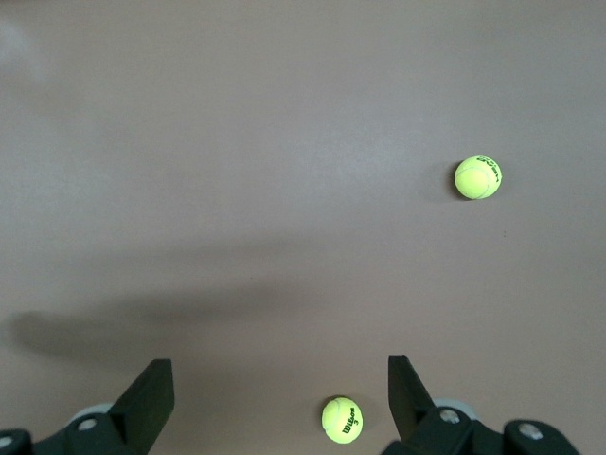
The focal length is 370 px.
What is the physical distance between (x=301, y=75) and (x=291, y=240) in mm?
268

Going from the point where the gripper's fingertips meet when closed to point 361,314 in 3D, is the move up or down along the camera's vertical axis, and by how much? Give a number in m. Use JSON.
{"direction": "down", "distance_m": 0.087}

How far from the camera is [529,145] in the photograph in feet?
1.964

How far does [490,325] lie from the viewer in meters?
0.632

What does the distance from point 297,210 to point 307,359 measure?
0.853 feet

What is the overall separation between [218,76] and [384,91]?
26.9 centimetres

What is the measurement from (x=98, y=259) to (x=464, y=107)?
660 mm

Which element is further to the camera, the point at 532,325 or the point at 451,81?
the point at 532,325

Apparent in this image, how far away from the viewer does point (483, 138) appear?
1.962 feet

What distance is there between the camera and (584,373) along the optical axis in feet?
2.101

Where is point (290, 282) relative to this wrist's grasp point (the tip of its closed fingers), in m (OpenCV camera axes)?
(-0.015, 0.032, 0.460)

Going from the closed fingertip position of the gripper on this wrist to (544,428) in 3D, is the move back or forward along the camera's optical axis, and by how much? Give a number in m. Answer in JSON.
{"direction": "back", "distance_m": 0.070}

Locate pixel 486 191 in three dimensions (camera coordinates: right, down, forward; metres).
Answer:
(0.277, -0.057, 0.558)

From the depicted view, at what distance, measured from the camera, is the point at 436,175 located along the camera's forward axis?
60.5cm

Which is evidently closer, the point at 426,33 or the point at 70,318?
the point at 426,33

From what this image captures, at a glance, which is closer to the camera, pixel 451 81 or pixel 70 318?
pixel 451 81

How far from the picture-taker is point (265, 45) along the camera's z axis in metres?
0.580

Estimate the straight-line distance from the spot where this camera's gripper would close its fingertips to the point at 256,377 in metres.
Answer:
0.525

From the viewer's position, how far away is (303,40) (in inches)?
22.83

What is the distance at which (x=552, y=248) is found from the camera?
617mm

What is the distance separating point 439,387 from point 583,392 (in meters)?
0.256

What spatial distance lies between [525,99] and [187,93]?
0.547m

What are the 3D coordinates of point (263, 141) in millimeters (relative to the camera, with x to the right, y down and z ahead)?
(-68, -142, 598)

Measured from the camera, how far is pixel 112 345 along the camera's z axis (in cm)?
63.5

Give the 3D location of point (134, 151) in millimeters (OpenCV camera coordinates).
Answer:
(-279, -127, 598)
